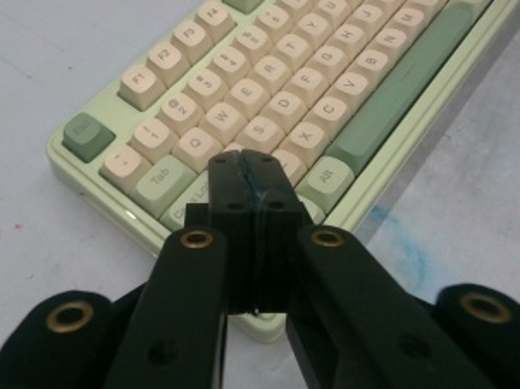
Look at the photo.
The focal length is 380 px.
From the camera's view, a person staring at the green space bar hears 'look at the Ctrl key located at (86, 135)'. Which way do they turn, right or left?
left
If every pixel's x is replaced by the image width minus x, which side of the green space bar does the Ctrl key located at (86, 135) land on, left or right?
right
